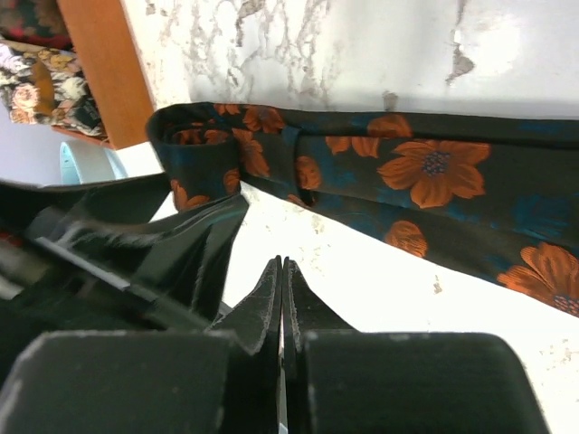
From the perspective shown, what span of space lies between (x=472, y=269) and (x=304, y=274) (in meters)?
0.138

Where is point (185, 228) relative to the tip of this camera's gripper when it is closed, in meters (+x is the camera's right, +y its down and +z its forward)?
(-0.047, -0.016, 0.022)

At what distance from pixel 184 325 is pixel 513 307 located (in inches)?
5.92

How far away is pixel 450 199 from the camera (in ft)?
0.467

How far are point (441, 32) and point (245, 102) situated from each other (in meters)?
0.136

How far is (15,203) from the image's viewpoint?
174mm

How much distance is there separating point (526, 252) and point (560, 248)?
12mm

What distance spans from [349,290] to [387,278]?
1.53 inches

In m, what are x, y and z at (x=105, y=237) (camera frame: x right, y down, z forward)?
(-0.069, 0.007, 0.133)

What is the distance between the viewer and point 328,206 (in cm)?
20.5

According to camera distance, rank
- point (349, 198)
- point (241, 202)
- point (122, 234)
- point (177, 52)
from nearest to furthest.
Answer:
point (122, 234), point (349, 198), point (241, 202), point (177, 52)

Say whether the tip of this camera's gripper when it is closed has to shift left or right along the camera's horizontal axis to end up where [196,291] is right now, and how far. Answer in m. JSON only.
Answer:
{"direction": "left", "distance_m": 0.045}

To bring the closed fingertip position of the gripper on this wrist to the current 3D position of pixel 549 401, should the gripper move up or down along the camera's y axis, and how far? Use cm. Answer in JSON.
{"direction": "down", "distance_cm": 6.5}

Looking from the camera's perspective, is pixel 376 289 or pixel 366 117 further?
pixel 376 289

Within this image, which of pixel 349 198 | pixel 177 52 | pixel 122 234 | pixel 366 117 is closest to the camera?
pixel 122 234

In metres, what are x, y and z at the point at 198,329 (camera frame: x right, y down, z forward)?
(-0.044, 0.055, 0.173)

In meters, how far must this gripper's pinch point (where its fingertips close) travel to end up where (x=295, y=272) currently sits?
0.024

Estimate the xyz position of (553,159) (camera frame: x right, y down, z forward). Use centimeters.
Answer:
(8.6, -1.9, 11.3)

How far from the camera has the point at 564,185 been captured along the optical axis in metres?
0.113

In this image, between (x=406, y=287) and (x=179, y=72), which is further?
(x=179, y=72)

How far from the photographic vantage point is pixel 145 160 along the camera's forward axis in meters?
0.424

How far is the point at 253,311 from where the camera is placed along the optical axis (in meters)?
0.090

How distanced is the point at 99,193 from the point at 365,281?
171 mm

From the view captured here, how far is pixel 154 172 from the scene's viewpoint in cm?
41.7

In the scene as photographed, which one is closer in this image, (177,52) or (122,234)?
(122,234)

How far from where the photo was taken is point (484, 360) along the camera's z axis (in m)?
0.032

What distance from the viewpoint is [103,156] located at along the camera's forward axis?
50.2 cm
